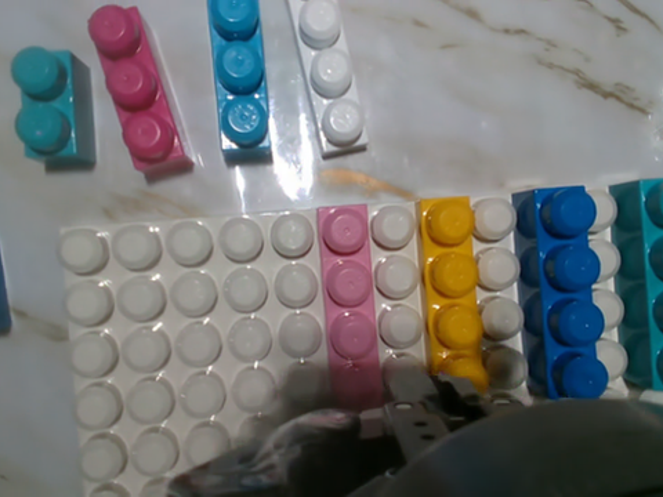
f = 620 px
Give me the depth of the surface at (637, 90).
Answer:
440 millimeters
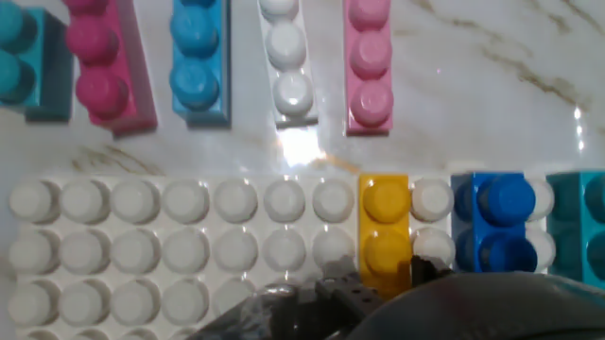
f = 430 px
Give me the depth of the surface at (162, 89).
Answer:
246 millimeters
